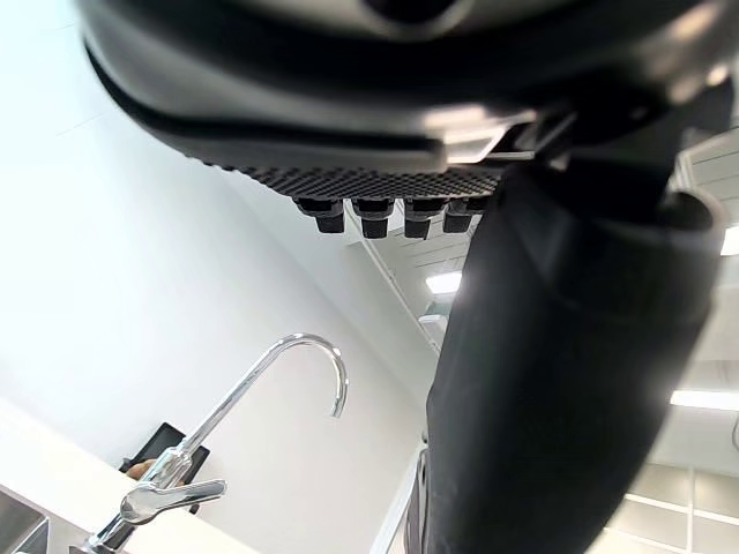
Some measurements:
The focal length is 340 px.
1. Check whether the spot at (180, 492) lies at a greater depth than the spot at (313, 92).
Yes
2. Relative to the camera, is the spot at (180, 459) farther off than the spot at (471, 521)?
Yes
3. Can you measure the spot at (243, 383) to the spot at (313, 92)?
567 millimeters
